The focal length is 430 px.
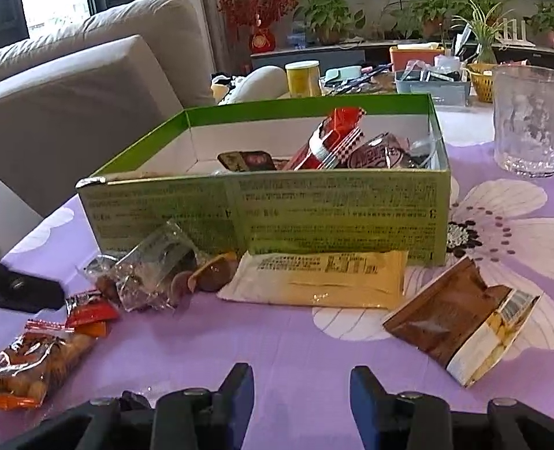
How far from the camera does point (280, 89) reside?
48.47 inches

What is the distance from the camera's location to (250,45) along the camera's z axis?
8.279 ft

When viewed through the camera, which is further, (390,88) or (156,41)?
(390,88)

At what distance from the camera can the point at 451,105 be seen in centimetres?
94.4

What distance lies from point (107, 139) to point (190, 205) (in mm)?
562

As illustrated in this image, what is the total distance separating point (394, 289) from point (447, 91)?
33.16 inches

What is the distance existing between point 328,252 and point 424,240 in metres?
0.07

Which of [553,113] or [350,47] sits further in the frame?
[350,47]

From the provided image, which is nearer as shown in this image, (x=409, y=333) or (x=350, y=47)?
(x=409, y=333)

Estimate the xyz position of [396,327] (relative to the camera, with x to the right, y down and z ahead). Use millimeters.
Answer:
(64, 55, 222)

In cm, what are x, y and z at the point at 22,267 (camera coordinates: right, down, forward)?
(-24.6, 3.5, 36.1)

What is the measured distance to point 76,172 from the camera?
86.7cm

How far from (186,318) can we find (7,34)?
1.61 m

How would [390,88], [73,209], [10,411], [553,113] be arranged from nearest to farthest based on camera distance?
[10,411]
[553,113]
[73,209]
[390,88]

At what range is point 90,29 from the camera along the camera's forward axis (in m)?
0.70

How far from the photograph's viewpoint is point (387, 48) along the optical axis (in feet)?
7.41

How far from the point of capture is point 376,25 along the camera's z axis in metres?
2.36

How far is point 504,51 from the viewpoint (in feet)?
6.79

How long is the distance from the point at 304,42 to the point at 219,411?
2.61 metres

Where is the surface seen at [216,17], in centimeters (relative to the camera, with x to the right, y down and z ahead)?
(-38.5, -129.3, 242.8)

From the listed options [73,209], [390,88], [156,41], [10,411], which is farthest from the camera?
[390,88]

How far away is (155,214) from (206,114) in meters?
0.21

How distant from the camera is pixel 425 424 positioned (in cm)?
7.5
